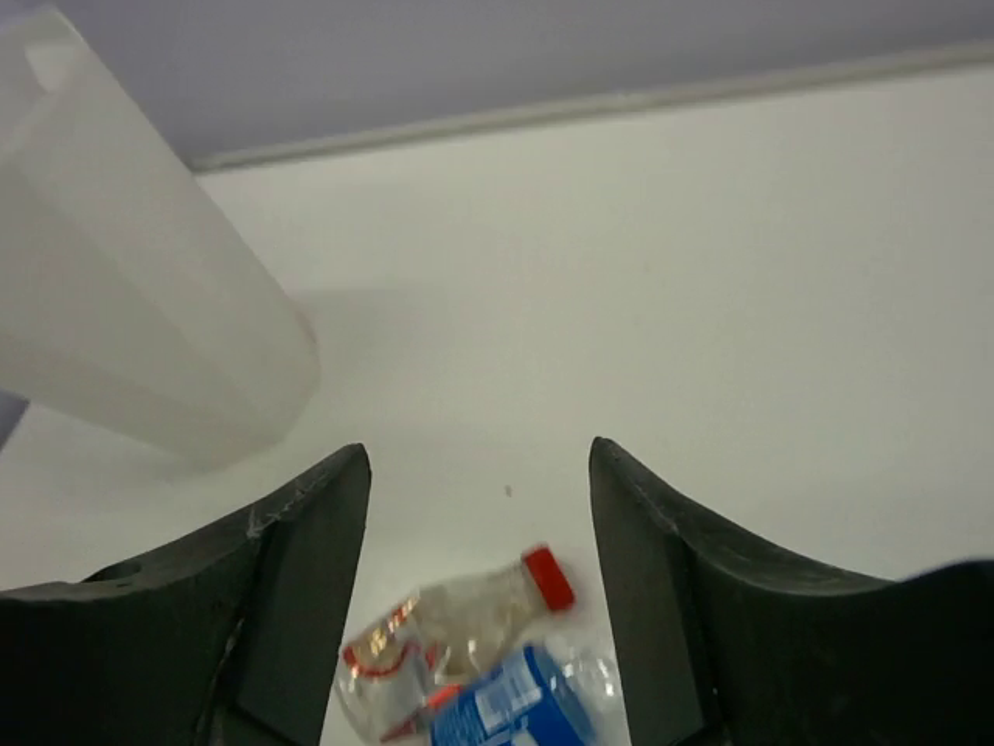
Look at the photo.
Along the gripper's forward direction, how far do the fingertips have left to the bottle at [454, 628] in metres? Reply in plain English. -> Along the tool axis, the bottle at [454, 628] sits beyond the tool tip by 0.035 metres.
Where is the bottle at [454, 628] left-right relative to the gripper fingers, and how far in metres? Reply in plain English. -> I need to move sideways to line up with the bottle at [454, 628], and the move is 0.021 metres left.
distance from camera to the blue label in metres? Reply in plain English. -> The z-distance from the camera to the blue label is 0.297 metres.
Which way, and how far, should the hand shift sideways to be centered on the blue label in metres? Reply in plain English. -> The side offset from the fingertips to the blue label works out to 0.016 metres right.
